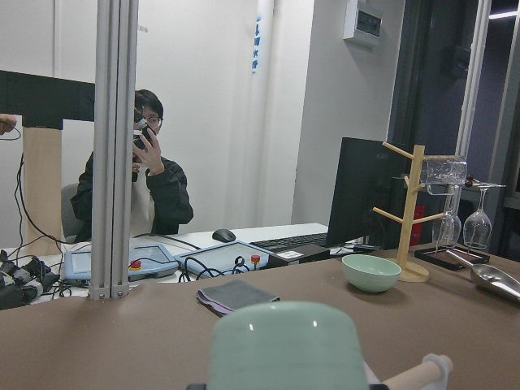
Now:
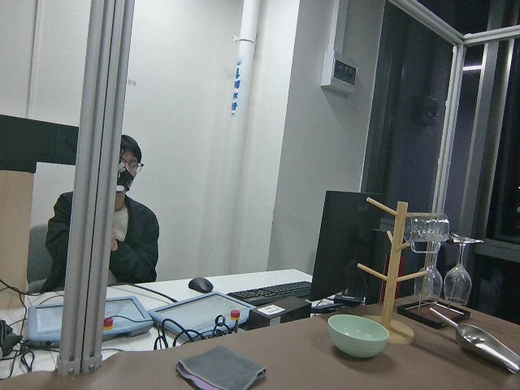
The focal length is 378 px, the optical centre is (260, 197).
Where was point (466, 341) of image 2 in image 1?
[482, 279]
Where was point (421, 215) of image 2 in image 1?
[438, 158]
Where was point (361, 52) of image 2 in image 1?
[387, 0]
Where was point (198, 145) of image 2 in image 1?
[220, 105]
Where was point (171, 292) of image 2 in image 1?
[195, 242]
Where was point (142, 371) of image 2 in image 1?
[165, 298]
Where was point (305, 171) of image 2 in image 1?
[328, 128]
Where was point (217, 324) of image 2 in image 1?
[236, 265]
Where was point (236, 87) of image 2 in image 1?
[256, 44]
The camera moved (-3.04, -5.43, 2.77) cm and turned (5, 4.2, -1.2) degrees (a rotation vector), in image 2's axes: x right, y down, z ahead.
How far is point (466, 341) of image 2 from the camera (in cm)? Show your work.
In image 1: (482, 279)
Lens distortion: small
Corrected for the turn = (482, 279) rotated by (-5, -4.2, 1.2) degrees = (449, 315)
Parallax in y = 315 - 341 = -26 px
Pixels from centre = 315 - 197 = 118 px
Depth = (focal length * move down - pixels from centre * move ahead) / parallax = (378 * (-5.43) - 118 * 2.77) / (-26) = (-2052.54 - 326.86) / (-26) = -2379.4 / (-26) = 91.5 cm
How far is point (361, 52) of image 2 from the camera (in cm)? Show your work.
In image 1: (387, 0)
Lens distortion: small
Corrected for the turn = (387, 0) rotated by (-5, -4.2, 1.2) degrees = (356, 46)
Parallax in y = 46 - 52 = -6 px, too small to triangulate
Depth by eye ≈ 292.1 cm
